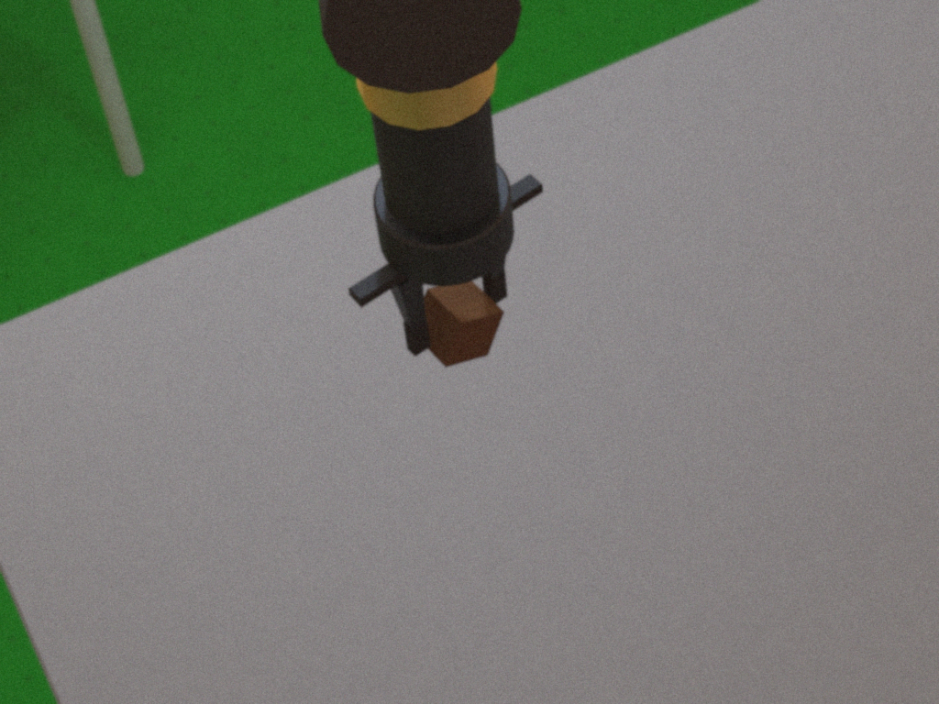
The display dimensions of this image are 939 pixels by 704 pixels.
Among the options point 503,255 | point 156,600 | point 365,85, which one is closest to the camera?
point 365,85

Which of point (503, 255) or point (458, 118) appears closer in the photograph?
point (458, 118)

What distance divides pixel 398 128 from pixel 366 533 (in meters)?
0.42

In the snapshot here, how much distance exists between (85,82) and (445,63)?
2059 mm

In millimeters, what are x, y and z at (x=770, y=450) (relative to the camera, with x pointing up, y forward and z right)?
(-59, 1202, 180)

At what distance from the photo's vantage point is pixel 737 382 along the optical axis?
1233 mm

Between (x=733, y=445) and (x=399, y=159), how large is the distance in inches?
17.29

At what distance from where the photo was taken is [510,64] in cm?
270.1

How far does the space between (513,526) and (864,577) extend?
0.672 ft

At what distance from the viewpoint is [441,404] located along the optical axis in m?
1.24

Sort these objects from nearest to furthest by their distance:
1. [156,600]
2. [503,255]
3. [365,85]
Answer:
1. [365,85]
2. [503,255]
3. [156,600]

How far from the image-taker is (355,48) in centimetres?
75.1

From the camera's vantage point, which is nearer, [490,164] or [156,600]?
[490,164]

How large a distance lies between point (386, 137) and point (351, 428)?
0.43 m

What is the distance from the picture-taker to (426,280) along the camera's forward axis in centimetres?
88.3

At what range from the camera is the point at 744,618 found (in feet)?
3.73

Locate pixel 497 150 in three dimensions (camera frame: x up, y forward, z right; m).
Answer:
(0.137, 1.362, 0.019)

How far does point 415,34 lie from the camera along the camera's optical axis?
749mm

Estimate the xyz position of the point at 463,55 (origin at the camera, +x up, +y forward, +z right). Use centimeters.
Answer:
(11.2, 76.0, -0.2)

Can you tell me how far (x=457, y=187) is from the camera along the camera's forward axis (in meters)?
0.84

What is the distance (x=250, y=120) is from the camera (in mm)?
2673

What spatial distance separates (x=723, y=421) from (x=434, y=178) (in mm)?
432

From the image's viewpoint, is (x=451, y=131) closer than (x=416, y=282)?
Yes
